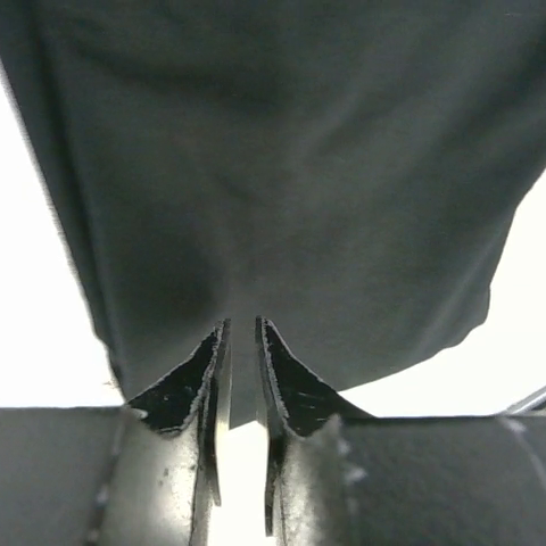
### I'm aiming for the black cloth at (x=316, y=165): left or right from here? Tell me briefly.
That's right.

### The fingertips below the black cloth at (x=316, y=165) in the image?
Yes.

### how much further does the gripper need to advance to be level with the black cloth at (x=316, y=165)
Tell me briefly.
0.042 meters forward.

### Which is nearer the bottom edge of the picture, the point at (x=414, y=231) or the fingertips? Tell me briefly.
The fingertips are closer to the bottom edge than the point at (x=414, y=231).

